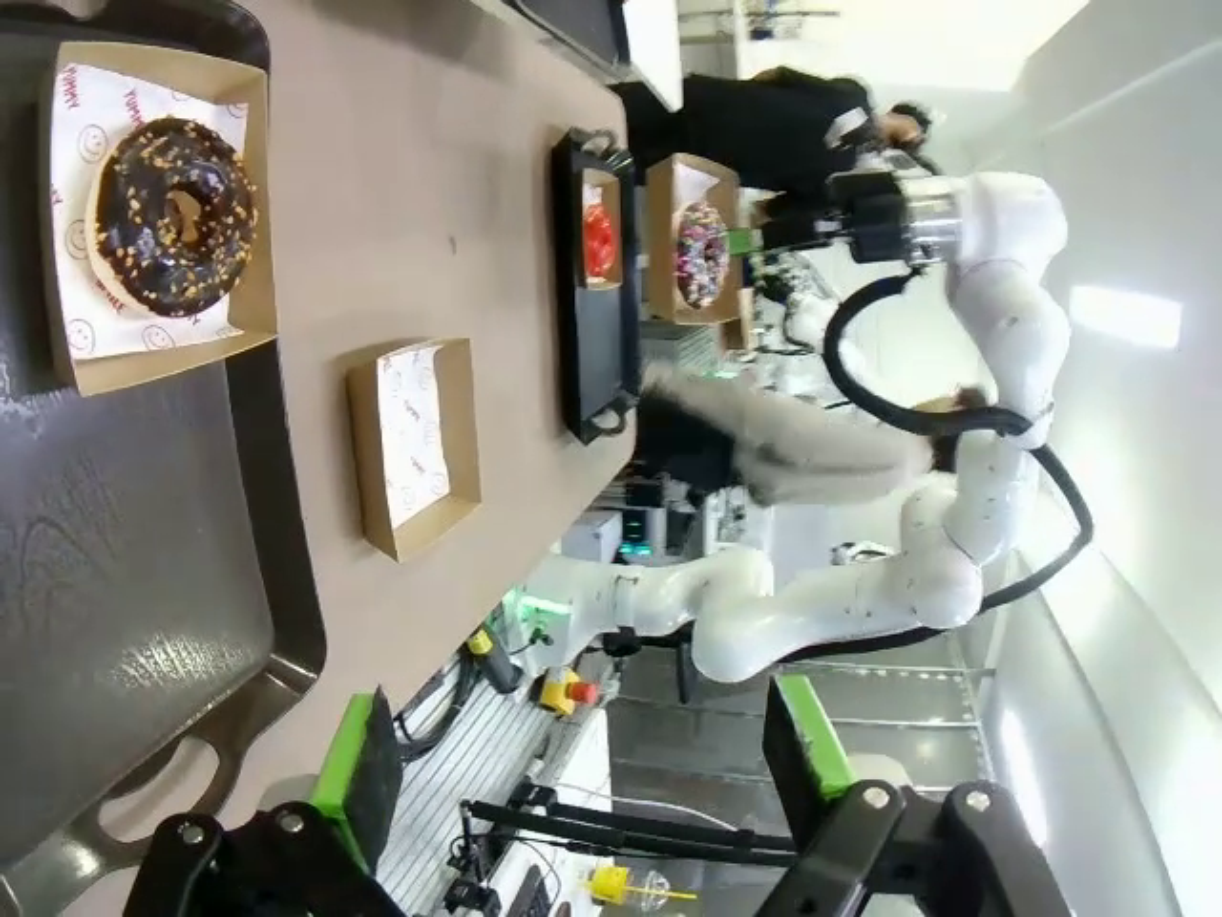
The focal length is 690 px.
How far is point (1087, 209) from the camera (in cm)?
268.1
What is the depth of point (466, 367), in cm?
54.1
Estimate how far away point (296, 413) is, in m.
0.391
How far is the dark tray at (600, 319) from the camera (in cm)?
93.2
